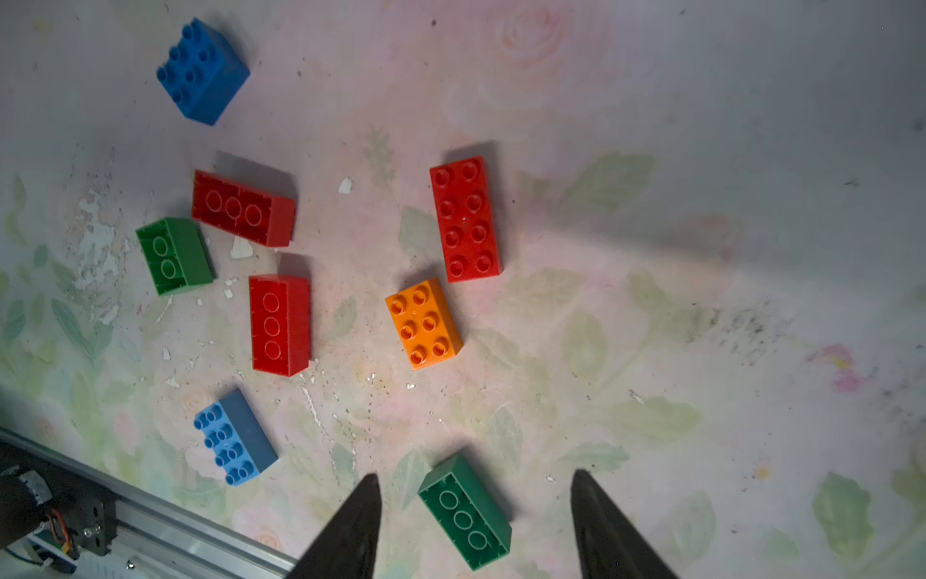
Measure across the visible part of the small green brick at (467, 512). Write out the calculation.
True size ≈ 3.7 cm
Opposite edges: (444, 529), (490, 497)
Size in the image = √((490 - 444)² + (529 - 497)²) = 56 px
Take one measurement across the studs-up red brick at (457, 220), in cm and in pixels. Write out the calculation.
True size ≈ 3.2 cm
Opposite edges: (438, 224), (491, 215)
Size in the image = √((491 - 438)² + (224 - 215)²) = 54 px
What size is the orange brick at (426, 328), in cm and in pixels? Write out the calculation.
True size ≈ 4.7 cm
Opposite edges: (410, 287), (439, 361)
Size in the image = √((439 - 410)² + (361 - 287)²) = 79 px
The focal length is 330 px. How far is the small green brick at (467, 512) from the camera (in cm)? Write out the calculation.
Distance from the camera = focal length · true size / size in the image = 330 · 3.7 / 56 = 21.8 cm
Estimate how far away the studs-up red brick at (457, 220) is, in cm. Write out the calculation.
Distance from the camera = focal length · true size / size in the image = 330 · 3.2 / 54 = 19.6 cm
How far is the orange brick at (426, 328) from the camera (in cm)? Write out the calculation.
Distance from the camera = focal length · true size / size in the image = 330 · 4.7 / 79 = 19.6 cm
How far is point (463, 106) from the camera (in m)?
0.202
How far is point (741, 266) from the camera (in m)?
0.182
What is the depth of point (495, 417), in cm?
22.9
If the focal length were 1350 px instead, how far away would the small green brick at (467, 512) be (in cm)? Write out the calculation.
Distance from the camera = focal length · true size / size in the image = 1350 · 3.7 / 56 = 89.2 cm
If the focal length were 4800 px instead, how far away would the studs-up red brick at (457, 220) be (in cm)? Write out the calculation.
Distance from the camera = focal length · true size / size in the image = 4800 · 3.2 / 54 = 284.4 cm
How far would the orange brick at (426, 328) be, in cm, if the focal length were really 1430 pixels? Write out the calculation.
Distance from the camera = focal length · true size / size in the image = 1430 · 4.7 / 79 = 85.1 cm
